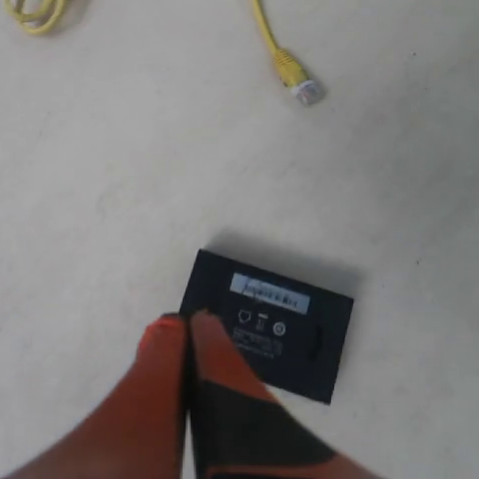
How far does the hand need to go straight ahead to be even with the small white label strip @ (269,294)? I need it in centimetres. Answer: 12.1 cm
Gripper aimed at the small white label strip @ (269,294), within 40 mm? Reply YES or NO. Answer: NO
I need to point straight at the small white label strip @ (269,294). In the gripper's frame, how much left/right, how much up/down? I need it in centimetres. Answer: 4.2 cm right, 5.3 cm down
